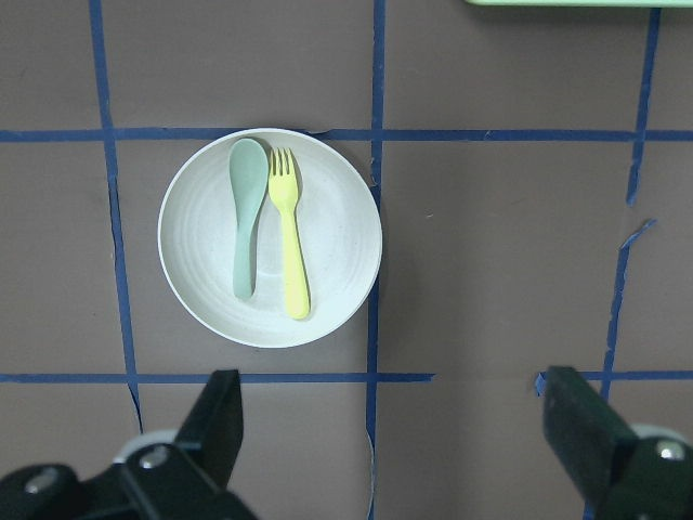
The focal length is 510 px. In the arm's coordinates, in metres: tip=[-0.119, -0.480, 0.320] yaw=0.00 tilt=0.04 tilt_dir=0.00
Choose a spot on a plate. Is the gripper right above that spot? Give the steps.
Plate: pixel (340, 232)
Spot straight below the gripper: (361, 232)
Offset right in the image ≈ -0.020 m
Offset up in the image ≈ -0.001 m
Image right, in the arm's axes = (cos(yaw), sin(yaw)) = (cos(0.00), sin(0.00)) = (1.000, 0.000)
Image up, in the arm's axes = (-sin(yaw), cos(yaw)) = (0.000, 1.000)
Move = offset right · image right + offset up · image up = -0.020 · (1.000, 0.000) + (-0.001) · (0.000, 1.000) = (-0.020, -0.001) m
Target = tip + move = (-0.119, -0.480) + (-0.020, -0.001) = (-0.139, -0.481) m
Length of the move = √((-0.020)² + (-0.001)²) = 0.02002 m
Lined up (within 0.02 m)? 0.02002 ≥ 0.02, so no
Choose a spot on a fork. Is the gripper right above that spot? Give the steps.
Fork: pixel (283, 186)
Spot straight below the gripper: (361, 232)
Offset right in the image ≈ -0.069 m
Offset up in the image ≈ 0.042 m
Image right, in the arm's axes = (cos(yaw), sin(yaw)) = (cos(0.00), sin(0.00)) = (1.000, 0.000)
Image up, in the arm's axes = (-sin(yaw), cos(yaw)) = (0.000, 1.000)
Move = offset right · image right + offset up · image up = -0.069 · (1.000, 0.000) + 0.042 · (0.000, 1.000) = (-0.069, 0.042) m
Target = tip + move = (-0.119, -0.480) + (-0.069, 0.042) = (-0.188, -0.438) m
Length of the move = √((-0.069)² + 0.042²) = 0.081 m
Lined up (within 0.02 m)? 0.081 ≥ 0.02, so no
